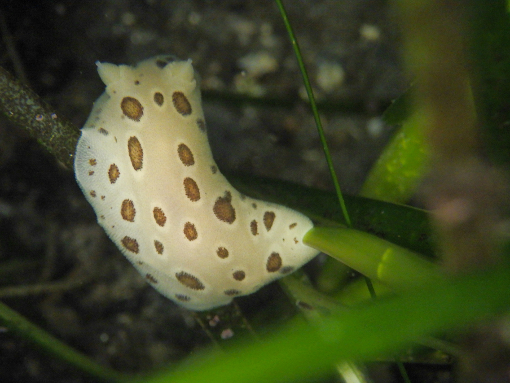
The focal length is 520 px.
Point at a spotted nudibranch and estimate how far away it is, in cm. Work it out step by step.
Position in the image: (178, 191)
Edges: (97, 63), (251, 292)
Span in pixels = √((251 - 97)² + (292 - 63)²) = 276 px
Real span ≈ 4.6 cm
Depth = focal length × real span / span in pixels = 520 × 4.6 / 276 = 8.7 cm
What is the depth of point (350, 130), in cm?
11.9
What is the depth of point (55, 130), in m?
0.08
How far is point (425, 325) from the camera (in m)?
0.05
